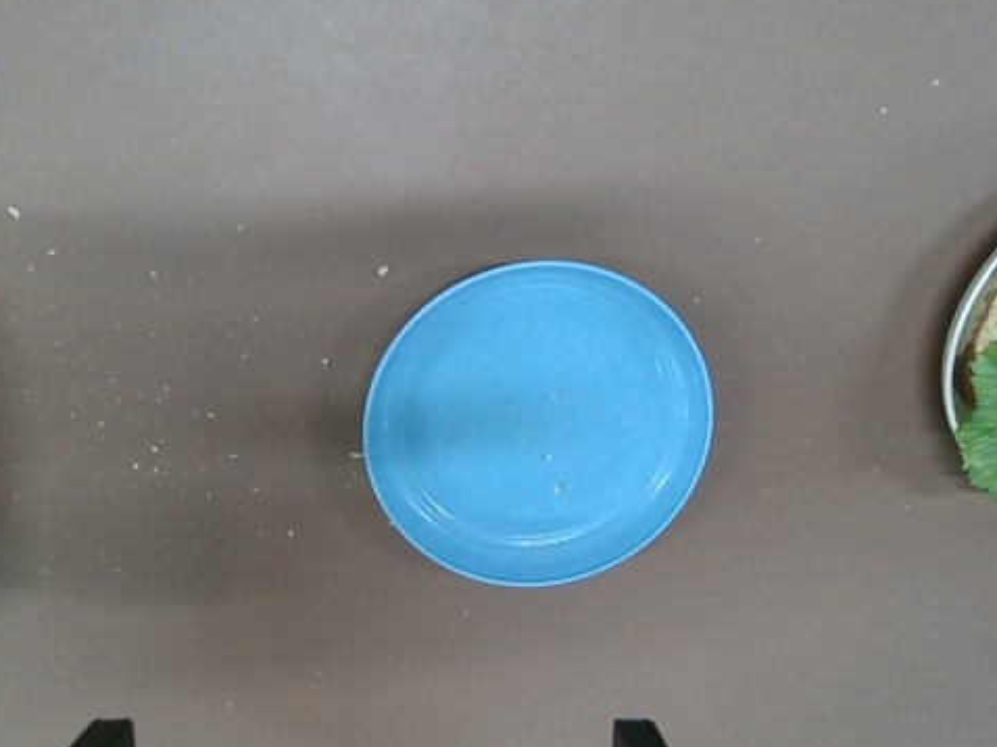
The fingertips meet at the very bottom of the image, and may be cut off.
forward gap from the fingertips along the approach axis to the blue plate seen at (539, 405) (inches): 12.3
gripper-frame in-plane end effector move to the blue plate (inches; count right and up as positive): (2.9, 1.9)
